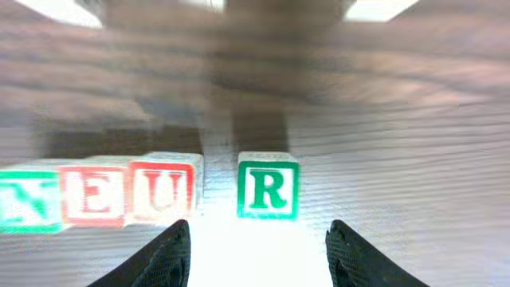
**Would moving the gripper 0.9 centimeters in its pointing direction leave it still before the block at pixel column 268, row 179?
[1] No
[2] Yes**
[2]

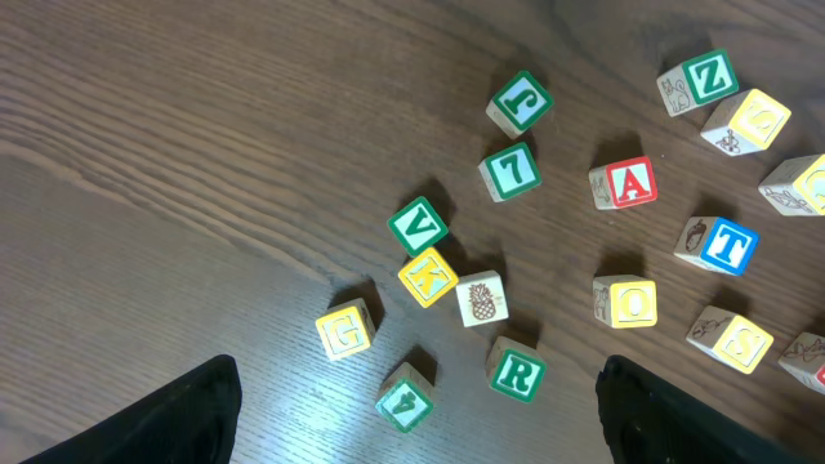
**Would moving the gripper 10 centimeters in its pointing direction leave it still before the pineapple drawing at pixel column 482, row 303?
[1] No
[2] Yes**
[2]

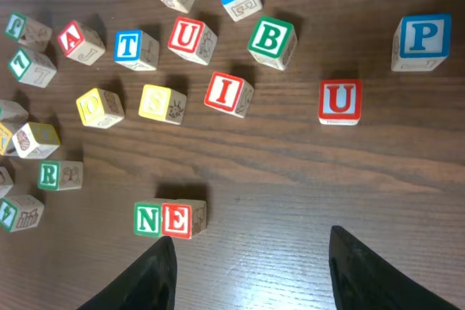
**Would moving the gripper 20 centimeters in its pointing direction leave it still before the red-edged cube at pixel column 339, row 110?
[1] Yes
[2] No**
[2]

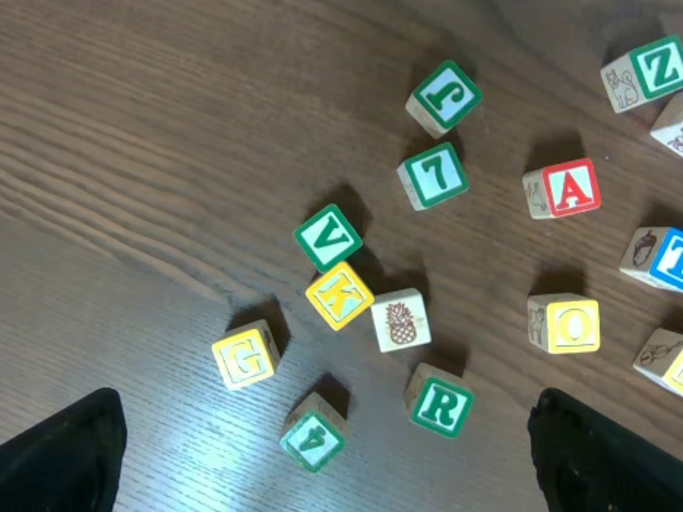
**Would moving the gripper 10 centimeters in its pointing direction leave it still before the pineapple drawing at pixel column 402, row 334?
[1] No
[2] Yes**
[2]

